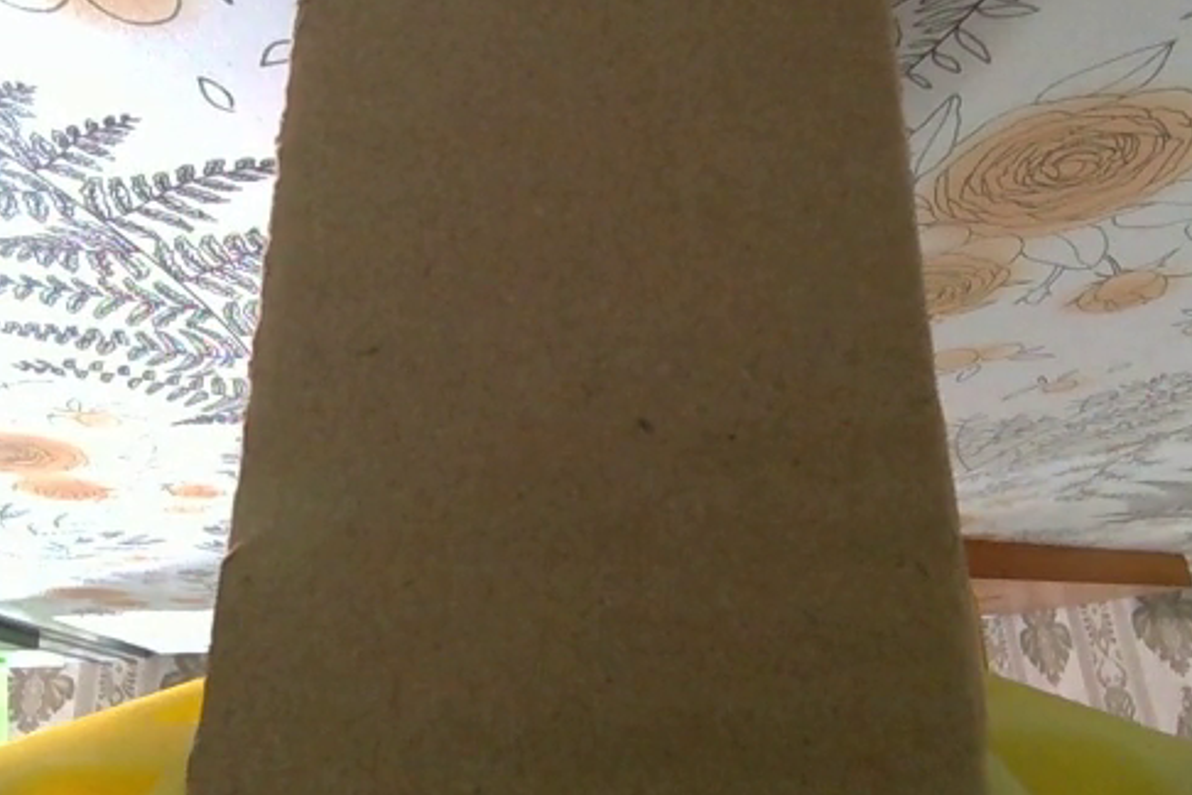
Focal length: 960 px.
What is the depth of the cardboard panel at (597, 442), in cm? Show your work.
True size ≈ 4.8 cm
Opposite edges: (244, 442), (945, 442)
Apparent size = 945 − 244 = 701 px
Distance from the camera = focal length × true size ÷ apparent size = 960 × 4.8 ÷ 701 = 6.6 cm
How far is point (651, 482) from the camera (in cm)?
6.4
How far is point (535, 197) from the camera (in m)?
0.07
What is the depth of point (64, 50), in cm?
10.8
